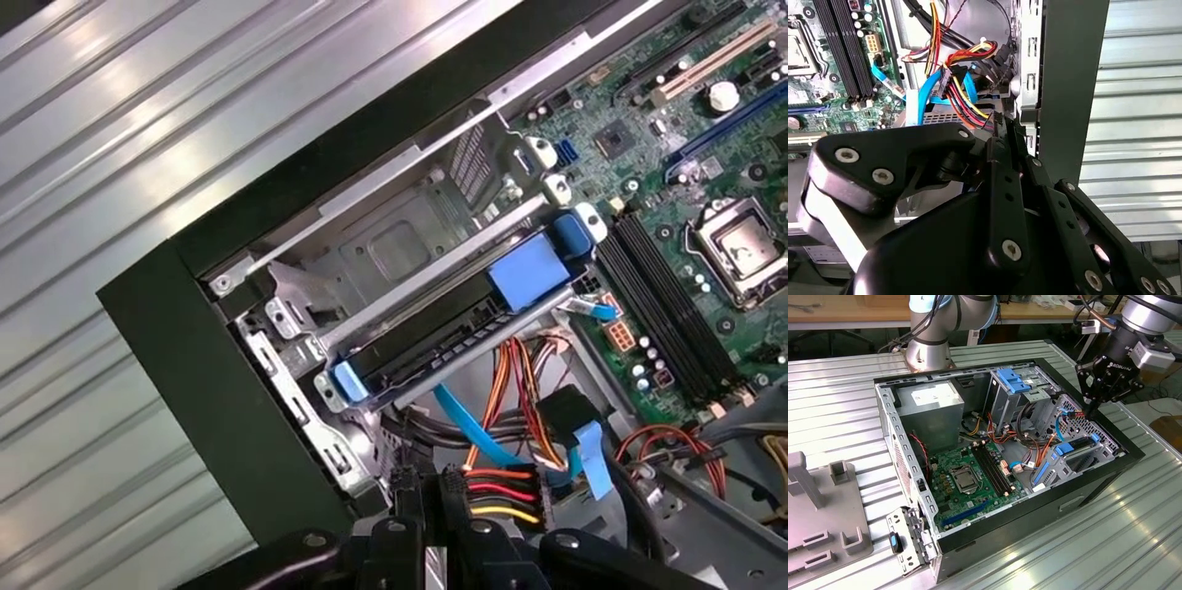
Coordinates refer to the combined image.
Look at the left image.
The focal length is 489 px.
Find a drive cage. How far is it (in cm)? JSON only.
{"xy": [394, 246], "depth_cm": 35.6}
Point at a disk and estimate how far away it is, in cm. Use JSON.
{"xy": [426, 346], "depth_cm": 20.1}
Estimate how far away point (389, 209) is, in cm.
35.4
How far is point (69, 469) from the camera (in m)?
0.37
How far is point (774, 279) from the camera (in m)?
0.33
